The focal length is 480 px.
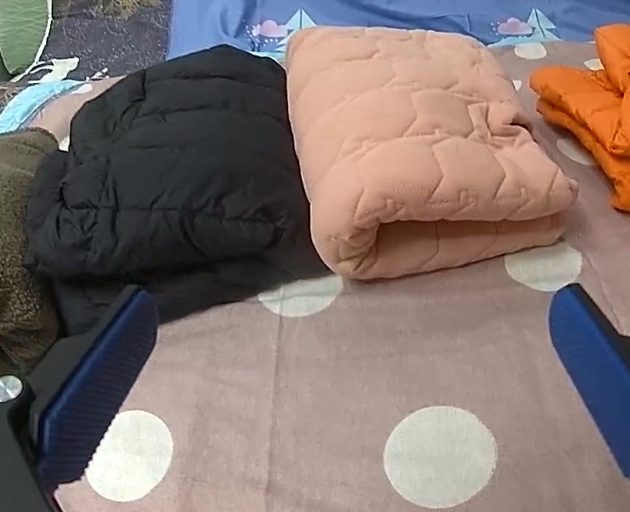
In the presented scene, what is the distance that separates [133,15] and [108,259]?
3.470ft

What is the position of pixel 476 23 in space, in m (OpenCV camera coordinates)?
(0.384, -0.541, 1.006)

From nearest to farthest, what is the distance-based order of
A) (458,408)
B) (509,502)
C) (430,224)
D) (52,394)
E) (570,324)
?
(52,394)
(570,324)
(509,502)
(458,408)
(430,224)

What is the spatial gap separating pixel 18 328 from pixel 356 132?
0.332m

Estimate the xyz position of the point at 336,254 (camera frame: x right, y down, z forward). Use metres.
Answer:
(0.016, -0.001, 0.362)

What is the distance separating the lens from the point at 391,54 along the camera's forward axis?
1.416 feet

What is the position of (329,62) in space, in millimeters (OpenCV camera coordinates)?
(12, -182, 431)

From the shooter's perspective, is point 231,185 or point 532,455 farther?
point 231,185

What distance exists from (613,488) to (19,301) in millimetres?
452

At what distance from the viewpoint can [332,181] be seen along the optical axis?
355mm

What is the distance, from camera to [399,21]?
40.50 inches

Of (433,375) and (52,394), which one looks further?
(433,375)

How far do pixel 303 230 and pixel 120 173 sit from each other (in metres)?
0.160

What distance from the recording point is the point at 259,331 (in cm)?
37.7

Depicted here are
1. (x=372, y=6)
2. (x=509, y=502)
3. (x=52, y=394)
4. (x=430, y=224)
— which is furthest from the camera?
(x=372, y=6)

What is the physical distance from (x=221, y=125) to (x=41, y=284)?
8.70 inches

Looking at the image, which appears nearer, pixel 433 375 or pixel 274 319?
pixel 433 375

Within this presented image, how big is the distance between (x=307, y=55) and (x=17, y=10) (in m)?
1.319

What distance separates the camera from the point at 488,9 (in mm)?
999

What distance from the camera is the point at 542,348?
1.046 feet

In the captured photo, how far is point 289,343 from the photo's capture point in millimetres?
365

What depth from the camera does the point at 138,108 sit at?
0.463 m

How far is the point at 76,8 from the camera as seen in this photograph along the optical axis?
3.763 ft
